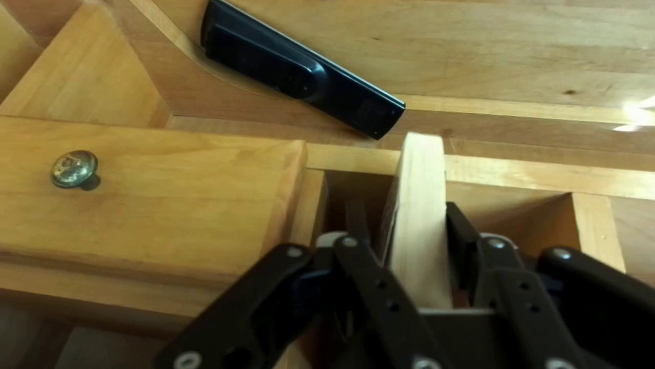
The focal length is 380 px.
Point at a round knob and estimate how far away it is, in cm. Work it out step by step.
Position in the image: (75, 165)
Edge pixels: (75, 150), (75, 187)
Span in pixels = 187 - 150 = 37 px
Actual span ≈ 1.9 cm
Depth = focal length × actual span / span in pixels = 380 × 1.9 / 37 = 19.5 cm
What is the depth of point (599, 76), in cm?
31.9
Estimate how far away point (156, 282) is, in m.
0.178
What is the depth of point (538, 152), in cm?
37.2
